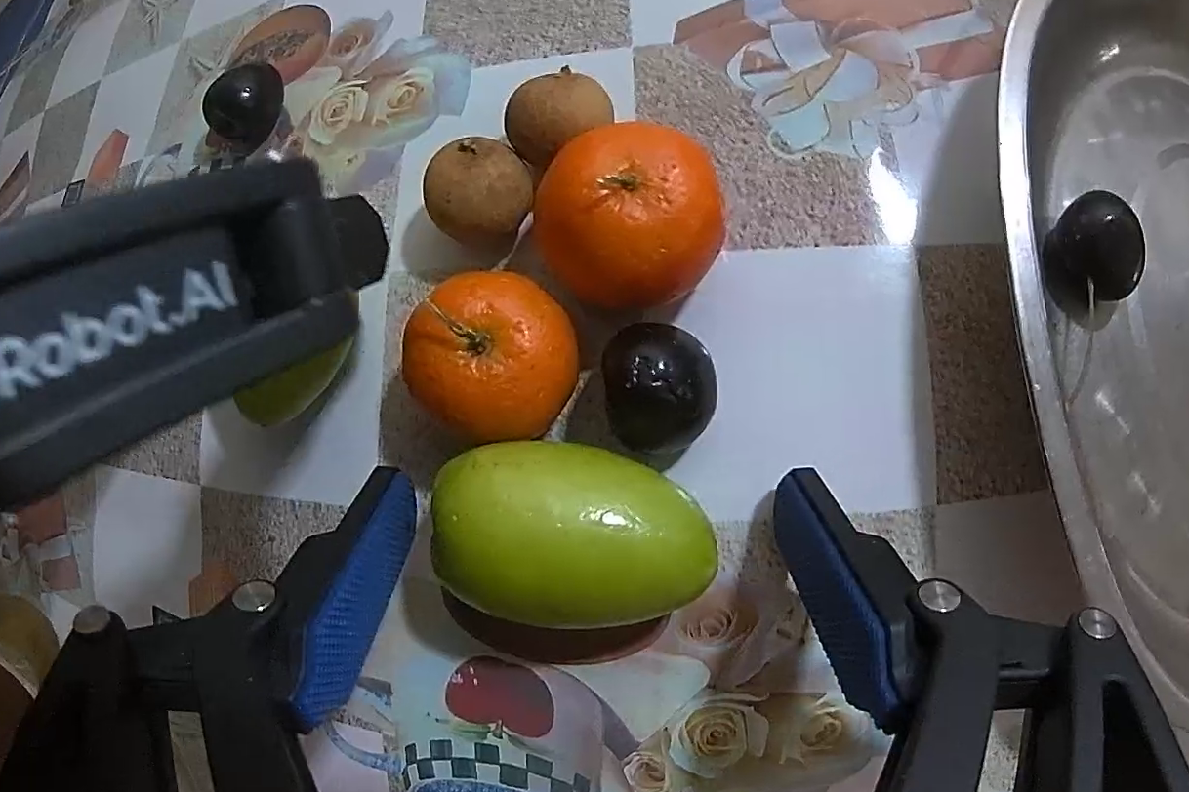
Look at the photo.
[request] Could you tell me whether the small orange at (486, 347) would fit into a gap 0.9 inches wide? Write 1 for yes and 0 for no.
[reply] 0
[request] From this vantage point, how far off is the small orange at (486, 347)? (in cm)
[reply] 11.2
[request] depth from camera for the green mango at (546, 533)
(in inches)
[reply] 3.8
